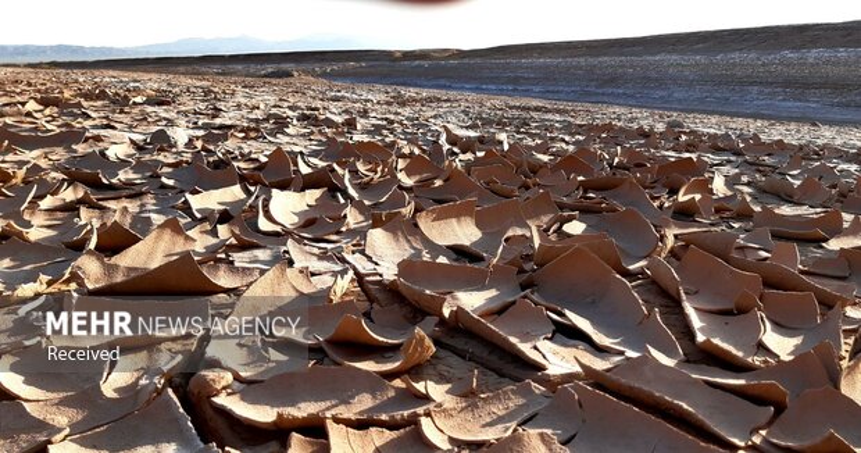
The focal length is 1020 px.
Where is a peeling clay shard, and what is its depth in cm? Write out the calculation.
Position in the image: (322, 400)
Edge pixels: (214, 400), (428, 403)
Apparent span = √((428 − 214)² + (403 − 400)²) = 214 px
Actual span ≈ 14.0 cm
Depth = focal length × actual span / apparent span = 1020 × 14.0 / 214 = 66.7 cm
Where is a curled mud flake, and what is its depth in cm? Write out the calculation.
Position in the image: (489, 413)
Edge pixels: (438, 427), (547, 398)
Apparent span = √((547 − 438)² + (427 − 398)²) = 113 px
Actual span ≈ 7.5 cm
Depth = focal length × actual span / apparent span = 1020 × 7.5 / 113 = 67.7 cm
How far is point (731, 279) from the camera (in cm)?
87.8
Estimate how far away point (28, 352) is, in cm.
70.5
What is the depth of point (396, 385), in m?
0.700
